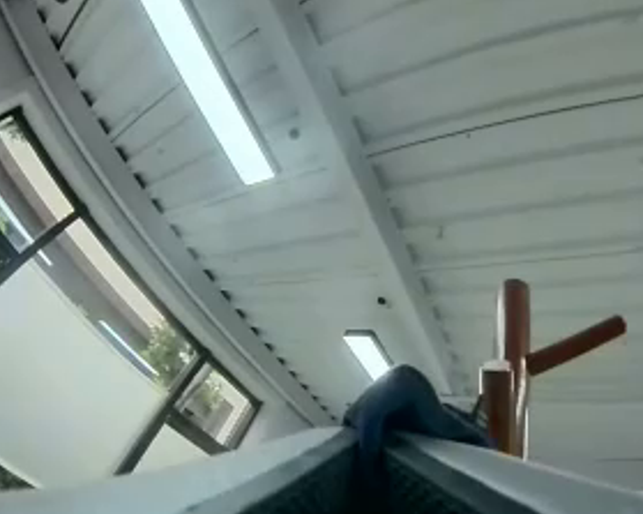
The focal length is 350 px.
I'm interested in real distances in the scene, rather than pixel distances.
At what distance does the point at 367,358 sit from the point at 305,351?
1233 millimetres

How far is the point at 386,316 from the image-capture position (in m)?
2.295

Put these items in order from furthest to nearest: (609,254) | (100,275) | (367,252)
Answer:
(100,275) → (367,252) → (609,254)

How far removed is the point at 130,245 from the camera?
2621mm

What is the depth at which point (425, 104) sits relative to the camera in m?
1.316

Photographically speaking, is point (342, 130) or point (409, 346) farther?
point (409, 346)

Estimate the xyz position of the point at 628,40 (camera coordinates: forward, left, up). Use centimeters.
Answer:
(79.8, -101.7, 76.2)

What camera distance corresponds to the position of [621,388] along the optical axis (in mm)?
1757

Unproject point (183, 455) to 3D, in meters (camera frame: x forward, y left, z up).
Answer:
(2.989, 1.357, -1.862)

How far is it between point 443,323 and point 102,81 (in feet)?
9.077

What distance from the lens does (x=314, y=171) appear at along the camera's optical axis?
1783mm

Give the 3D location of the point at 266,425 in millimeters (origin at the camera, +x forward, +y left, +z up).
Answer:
(3535, 626, -1800)

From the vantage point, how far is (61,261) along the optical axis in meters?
2.479

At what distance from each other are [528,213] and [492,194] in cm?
19.3

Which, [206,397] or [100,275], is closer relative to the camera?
[100,275]

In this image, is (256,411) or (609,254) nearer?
(609,254)

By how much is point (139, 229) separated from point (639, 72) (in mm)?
3116

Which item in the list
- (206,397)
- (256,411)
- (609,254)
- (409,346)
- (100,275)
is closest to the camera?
(609,254)

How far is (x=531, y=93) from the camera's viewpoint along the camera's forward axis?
1087 millimetres

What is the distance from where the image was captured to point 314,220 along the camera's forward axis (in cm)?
200.7

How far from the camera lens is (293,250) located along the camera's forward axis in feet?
7.464

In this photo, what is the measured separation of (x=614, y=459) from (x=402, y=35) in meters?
3.857

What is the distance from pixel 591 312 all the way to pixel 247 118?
1.961m
